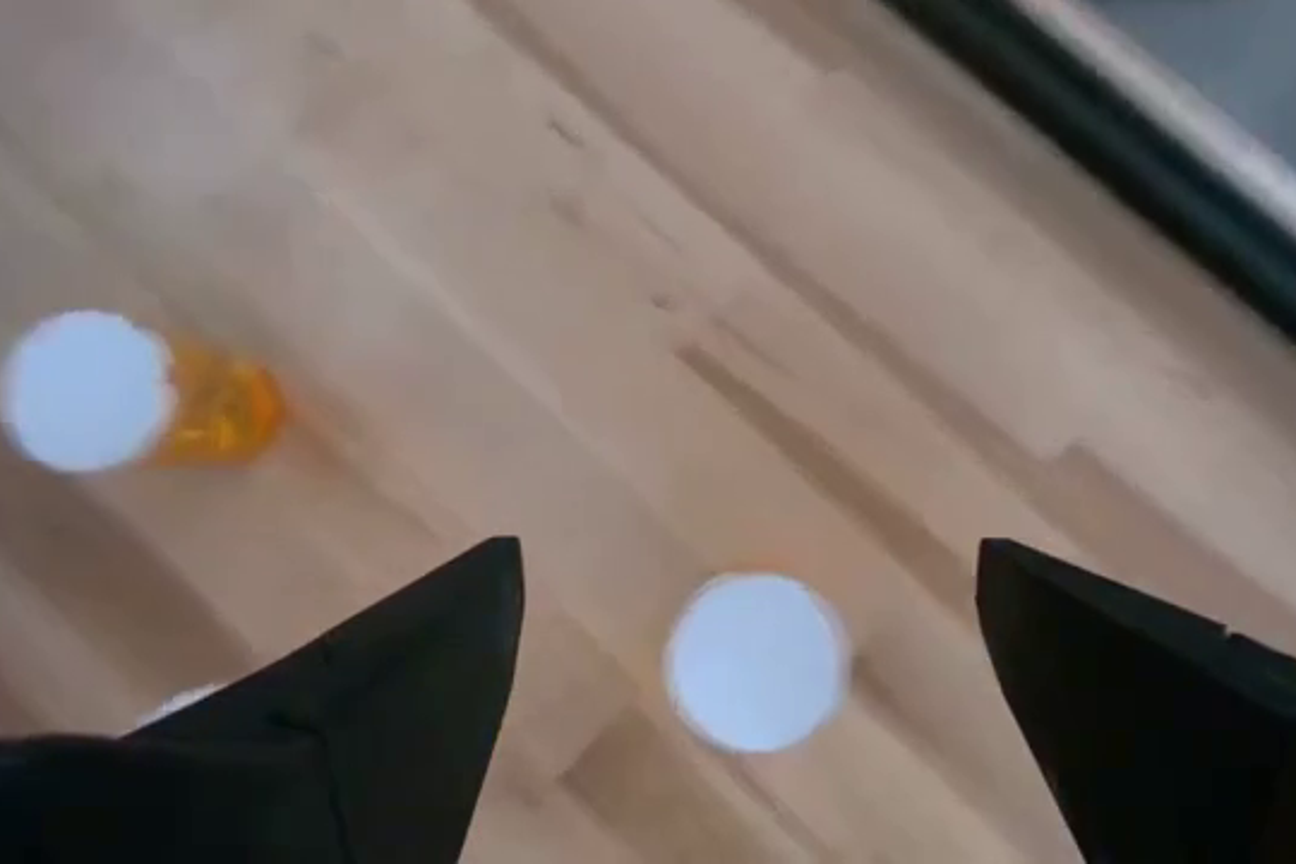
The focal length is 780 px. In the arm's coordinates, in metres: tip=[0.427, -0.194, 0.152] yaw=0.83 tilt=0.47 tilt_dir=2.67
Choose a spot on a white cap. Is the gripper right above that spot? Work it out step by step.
White cap: at (85, 392)
Spot straight below the gripper: (782, 531)
Offset right in the image ≈ -0.191 m
Offset up in the image ≈ 0.038 m
Image right, in the arm's axes = (cos(yaw), sin(yaw)) = (cos(0.83), sin(0.83)) = (0.675, 0.738)
Image up, in the arm's axes = (-sin(yaw), cos(yaw)) = (-0.738, 0.675)
Move = offset right × image right + offset up × image up = -0.191 × (0.675, 0.738) + 0.038 × (-0.738, 0.675) = (-0.157, -0.115) m
Target = tip + move = (0.427, -0.194) + (-0.157, -0.115) = (0.270, -0.309) m
Length of the move = √((-0.157)² + (-0.115)²) = 0.195 m
Lined up (within 0.02 m)? 0.195 ≥ 0.02, so no
